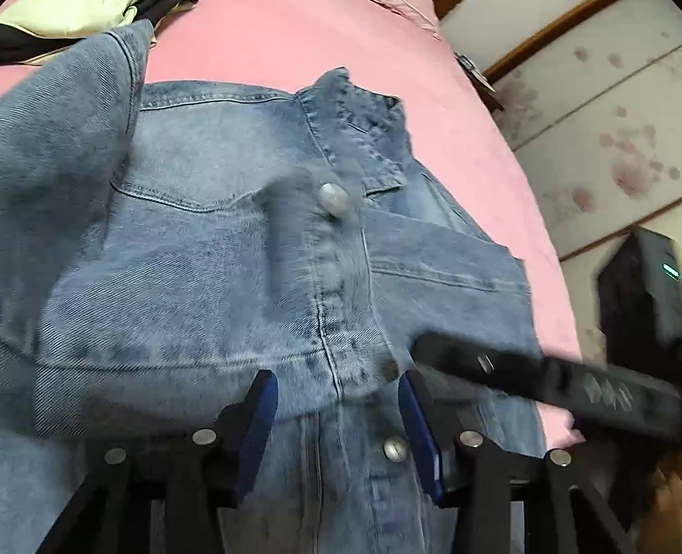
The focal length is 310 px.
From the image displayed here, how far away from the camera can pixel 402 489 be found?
0.18 meters

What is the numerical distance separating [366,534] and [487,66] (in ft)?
8.07

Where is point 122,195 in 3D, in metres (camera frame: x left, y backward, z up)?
(0.139, -0.160, 0.055)

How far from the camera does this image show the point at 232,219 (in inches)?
7.60

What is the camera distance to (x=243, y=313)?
0.556 feet

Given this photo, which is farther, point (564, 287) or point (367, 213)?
point (564, 287)

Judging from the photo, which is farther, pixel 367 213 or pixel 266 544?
pixel 367 213

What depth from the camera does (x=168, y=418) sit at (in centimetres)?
12.8

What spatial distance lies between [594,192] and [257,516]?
1.68 meters

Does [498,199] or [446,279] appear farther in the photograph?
[498,199]

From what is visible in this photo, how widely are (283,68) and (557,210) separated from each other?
149.8cm

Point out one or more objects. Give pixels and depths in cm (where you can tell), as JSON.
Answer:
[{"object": "pink bed", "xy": [285, 32]}, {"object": "flowered wall", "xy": [641, 133]}, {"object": "blue denim jacket", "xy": [234, 271], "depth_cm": 17.5}]

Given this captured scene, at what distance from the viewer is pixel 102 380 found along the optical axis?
114mm

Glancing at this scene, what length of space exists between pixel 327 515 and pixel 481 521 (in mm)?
151

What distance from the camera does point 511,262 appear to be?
427 millimetres

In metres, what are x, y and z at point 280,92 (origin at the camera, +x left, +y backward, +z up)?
(0.063, -0.289, 0.199)

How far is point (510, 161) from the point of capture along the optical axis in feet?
2.55

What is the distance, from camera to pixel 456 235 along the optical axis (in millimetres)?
364
